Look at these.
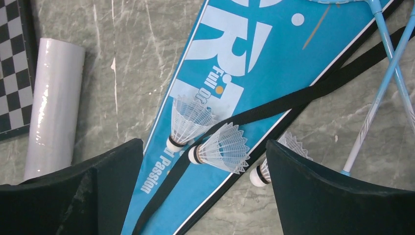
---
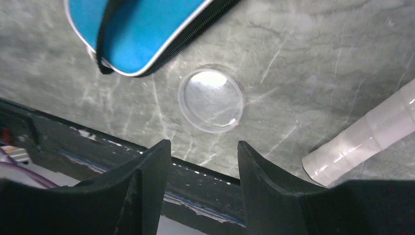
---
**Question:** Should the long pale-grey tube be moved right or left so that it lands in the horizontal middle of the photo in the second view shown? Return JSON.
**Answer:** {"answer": "left"}

